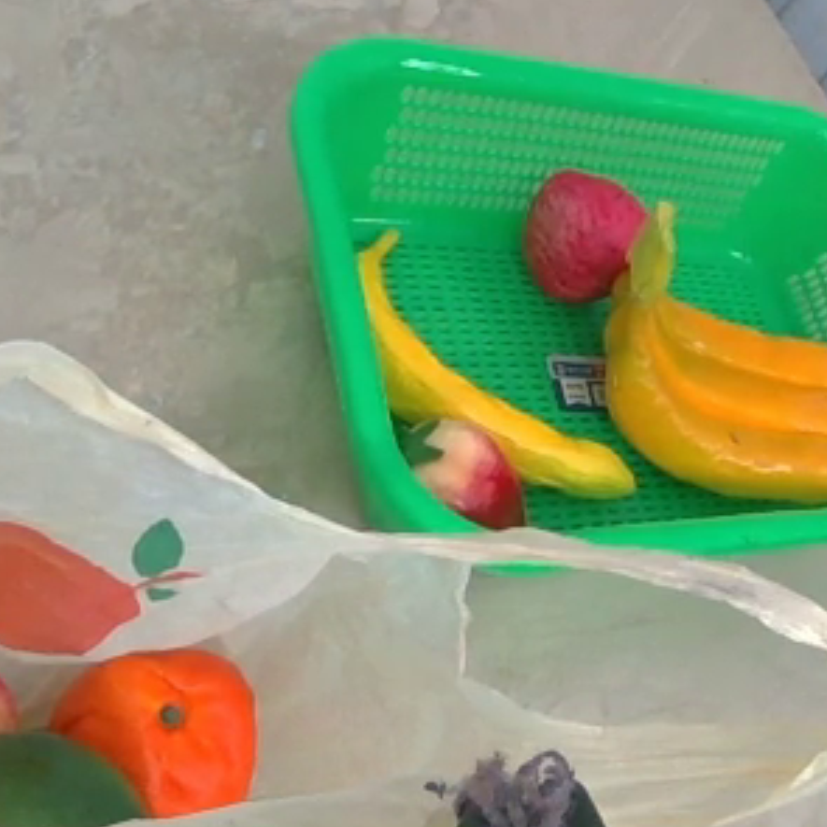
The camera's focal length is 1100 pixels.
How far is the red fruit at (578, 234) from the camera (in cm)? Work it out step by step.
Real span: about 6.8 cm
Edges: (551, 294), (606, 177)
Span in pixels = sqrt((606 - 551)^2 + (294 - 177)^2) = 129 px
Depth = focal length * real span / span in pixels = 1100 * 6.8 / 129 = 58.0 cm
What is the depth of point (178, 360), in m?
0.50
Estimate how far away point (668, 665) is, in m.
0.54
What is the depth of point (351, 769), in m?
0.40
